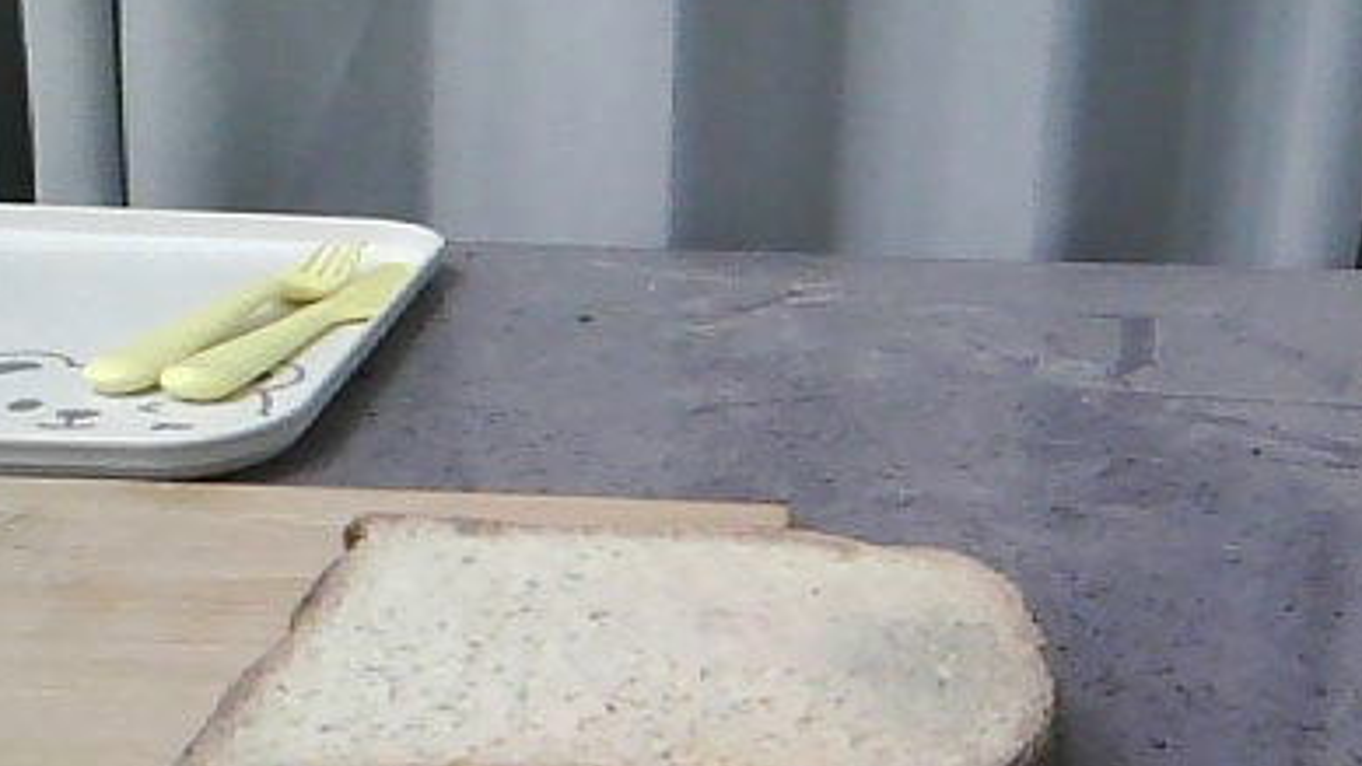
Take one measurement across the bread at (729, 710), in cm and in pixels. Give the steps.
Physical size ≈ 13.6 cm
Endpoints: (223, 703), (1053, 716)
Size in pixels = √((1053 − 223)² + (716 − 703)²) = 830 px
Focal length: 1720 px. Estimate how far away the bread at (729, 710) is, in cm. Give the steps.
Distance from the camera = focal length × physical size ÷ size in pixels = 1720 × 13.6 ÷ 830 = 28.2 cm
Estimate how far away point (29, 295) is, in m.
0.603
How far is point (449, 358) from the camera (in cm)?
57.1
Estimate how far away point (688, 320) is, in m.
0.629
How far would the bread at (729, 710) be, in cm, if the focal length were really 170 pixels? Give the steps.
Distance from the camera = focal length × physical size ÷ size in pixels = 170 × 13.6 ÷ 830 = 2.8 cm
